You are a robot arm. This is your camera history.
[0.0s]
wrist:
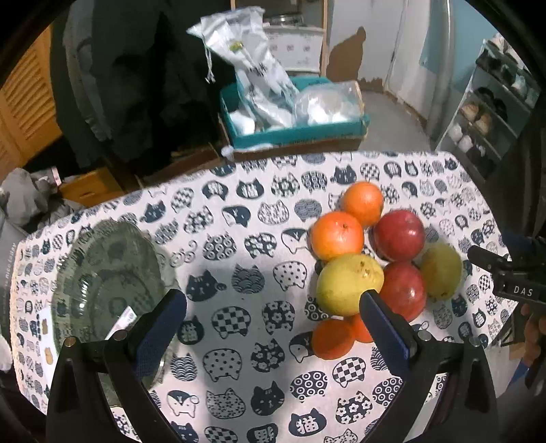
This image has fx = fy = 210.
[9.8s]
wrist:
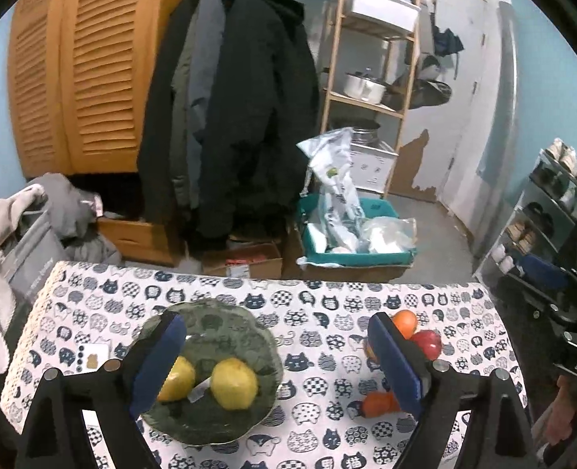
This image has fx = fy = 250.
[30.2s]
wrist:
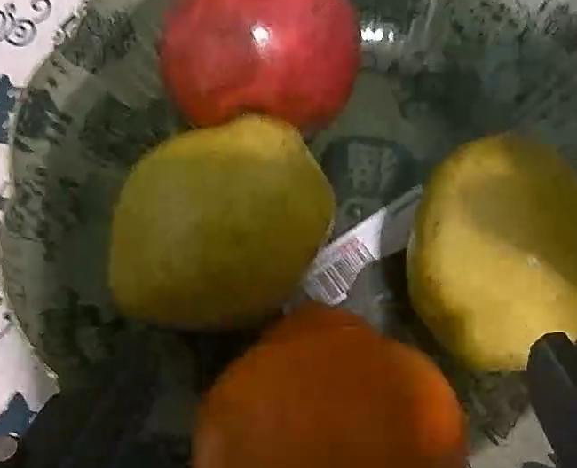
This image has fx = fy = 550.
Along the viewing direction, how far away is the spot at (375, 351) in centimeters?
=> 12.1 centimeters.
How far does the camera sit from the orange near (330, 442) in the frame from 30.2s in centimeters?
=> 10.4 centimeters.
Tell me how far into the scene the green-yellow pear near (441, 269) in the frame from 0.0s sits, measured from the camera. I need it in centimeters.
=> 19.7 centimeters.
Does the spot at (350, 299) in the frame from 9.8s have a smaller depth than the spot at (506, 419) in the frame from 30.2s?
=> No.
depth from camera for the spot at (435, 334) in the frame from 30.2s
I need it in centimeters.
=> 17.2 centimeters.
